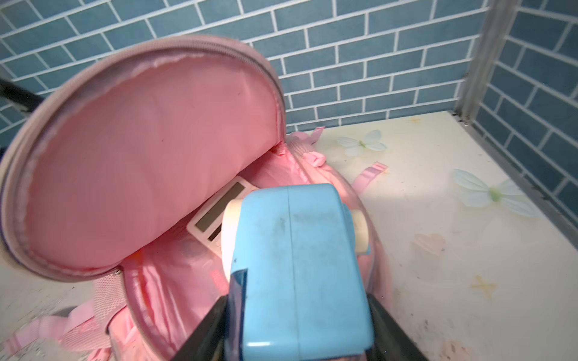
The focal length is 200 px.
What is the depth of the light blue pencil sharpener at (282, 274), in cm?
8.7
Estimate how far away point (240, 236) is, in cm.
9.8
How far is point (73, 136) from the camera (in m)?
0.14
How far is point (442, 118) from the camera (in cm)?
47.8
